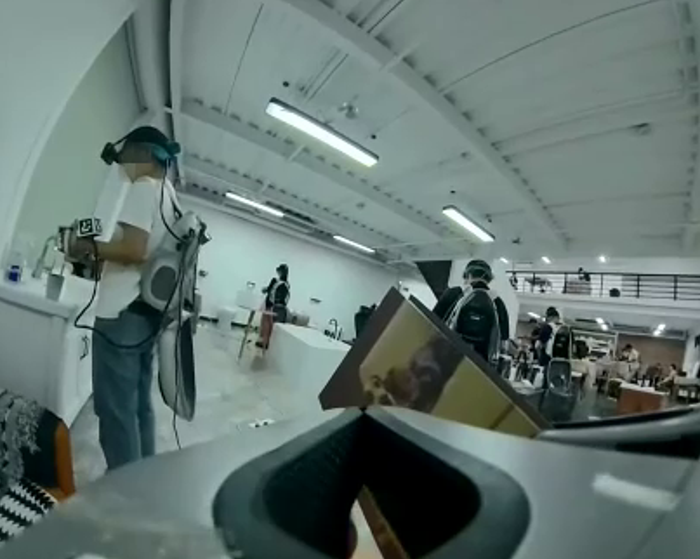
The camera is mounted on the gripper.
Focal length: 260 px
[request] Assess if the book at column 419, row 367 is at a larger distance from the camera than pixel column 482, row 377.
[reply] yes
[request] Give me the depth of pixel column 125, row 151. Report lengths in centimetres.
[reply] 75.8
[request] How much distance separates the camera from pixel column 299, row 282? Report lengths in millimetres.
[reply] 4873
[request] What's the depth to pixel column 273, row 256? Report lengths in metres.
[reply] 4.793
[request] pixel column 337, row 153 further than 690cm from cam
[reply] no
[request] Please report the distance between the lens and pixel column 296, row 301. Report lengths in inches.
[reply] 189.8
